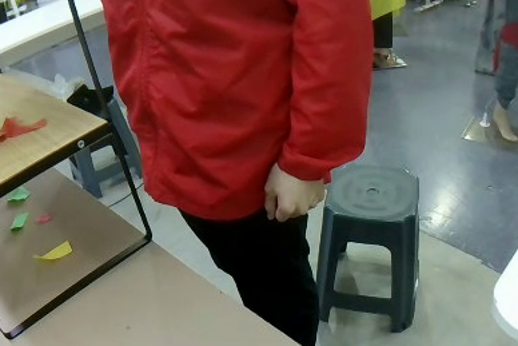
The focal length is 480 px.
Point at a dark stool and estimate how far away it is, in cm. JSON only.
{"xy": [373, 202], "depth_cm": 128.4}
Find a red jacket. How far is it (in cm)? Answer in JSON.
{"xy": [239, 18], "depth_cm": 51.7}
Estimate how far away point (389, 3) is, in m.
2.647
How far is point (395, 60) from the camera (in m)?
2.979
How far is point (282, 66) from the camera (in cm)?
56.0
